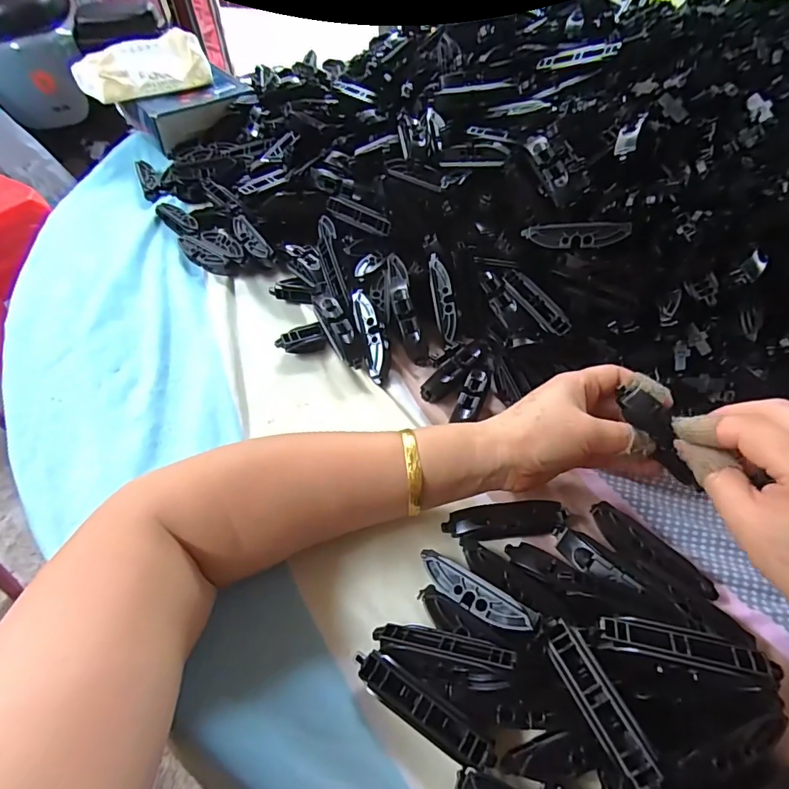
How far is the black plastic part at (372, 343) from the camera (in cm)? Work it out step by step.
Edges: (359, 289), (383, 385)
Physical size ~ 8.2 cm
Apparent size = sqrt((383 - 359)**2 + (385 - 289)**2) = 99 px
Focal length ~ 480 px
Distance = focal length * physical size / apparent size = 480 * 8.2 / 99 = 39.8 cm
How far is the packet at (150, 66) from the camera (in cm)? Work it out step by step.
Edges: (77, 84), (204, 53)
Physical size ~ 16.6 cm
Apparent size = sqrt((204 - 77)**2 + (84 - 53)**2) = 131 px
Distance = focal length * physical size / apparent size = 480 * 16.6 / 131 = 60.8 cm
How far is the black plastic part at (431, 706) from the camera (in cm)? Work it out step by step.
Edges: (357, 657), (494, 766)
Physical size ~ 9.1 cm
Apparent size = sqrt((494 - 357)**2 + (766 - 657)**2) = 175 px
Distance = focal length * physical size / apparent size = 480 * 9.1 / 175 = 25.0 cm
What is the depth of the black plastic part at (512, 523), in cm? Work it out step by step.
Edges: (441, 527), (567, 516)
Physical size ~ 8.3 cm
Apparent size = sqrt((567 - 441)**2 + (527 - 516)**2) = 126 px
Distance = focal length * physical size / apparent size = 480 * 8.3 / 126 = 31.6 cm
